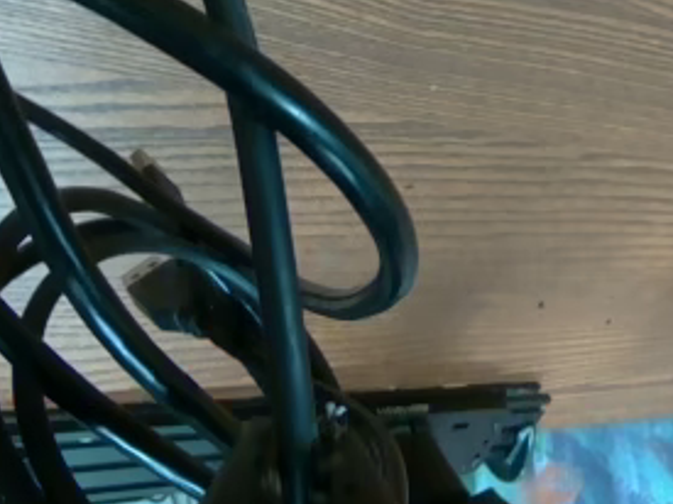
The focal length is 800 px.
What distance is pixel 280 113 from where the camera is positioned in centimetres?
8.7

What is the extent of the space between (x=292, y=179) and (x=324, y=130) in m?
0.344

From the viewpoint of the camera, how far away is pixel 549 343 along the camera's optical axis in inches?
25.05

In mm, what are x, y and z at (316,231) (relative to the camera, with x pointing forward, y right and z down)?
(460, -12, -13)

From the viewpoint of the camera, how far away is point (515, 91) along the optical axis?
46.0 centimetres

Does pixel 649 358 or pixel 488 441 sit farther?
pixel 649 358

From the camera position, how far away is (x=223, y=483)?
3.01 inches

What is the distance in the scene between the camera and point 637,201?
0.575 meters

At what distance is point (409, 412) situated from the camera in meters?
0.572

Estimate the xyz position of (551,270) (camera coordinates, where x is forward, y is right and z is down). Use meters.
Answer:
(0.579, 0.154, 0.012)

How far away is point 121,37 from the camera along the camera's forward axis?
342 mm

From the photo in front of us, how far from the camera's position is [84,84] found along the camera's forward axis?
34.8 cm

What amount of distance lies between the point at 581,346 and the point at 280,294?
60.3cm

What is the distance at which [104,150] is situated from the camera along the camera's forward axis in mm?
359

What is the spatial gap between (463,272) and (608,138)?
0.129m

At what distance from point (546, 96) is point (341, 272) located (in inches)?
6.41

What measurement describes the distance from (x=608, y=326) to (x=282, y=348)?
605 mm

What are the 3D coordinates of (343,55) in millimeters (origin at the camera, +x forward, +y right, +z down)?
(397, 4, -100)

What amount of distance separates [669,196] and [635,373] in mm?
202
